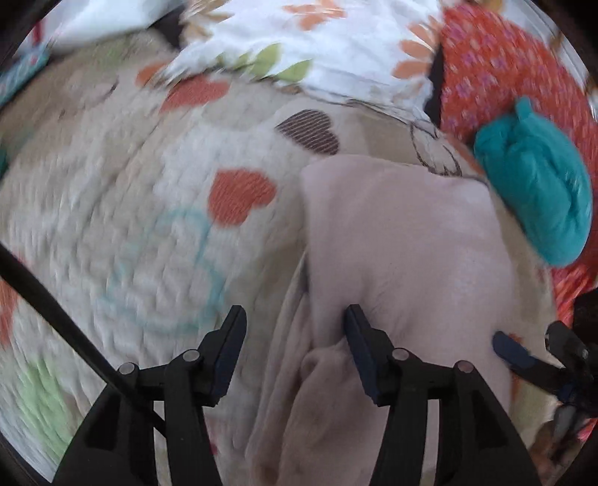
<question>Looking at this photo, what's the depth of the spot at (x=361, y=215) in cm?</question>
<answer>14.7 centimetres.</answer>
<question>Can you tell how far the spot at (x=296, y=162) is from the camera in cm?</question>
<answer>20.1 centimetres.</answer>
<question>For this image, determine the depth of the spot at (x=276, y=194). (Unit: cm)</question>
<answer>18.2 centimetres.</answer>
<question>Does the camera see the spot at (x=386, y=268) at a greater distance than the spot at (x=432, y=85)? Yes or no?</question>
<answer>No.</answer>
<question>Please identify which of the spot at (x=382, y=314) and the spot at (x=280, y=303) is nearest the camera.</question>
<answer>The spot at (x=382, y=314).</answer>
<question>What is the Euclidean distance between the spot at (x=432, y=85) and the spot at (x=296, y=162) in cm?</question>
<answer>33.9 centimetres.</answer>
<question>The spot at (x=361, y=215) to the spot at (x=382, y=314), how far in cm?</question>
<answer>6.6 centimetres.</answer>
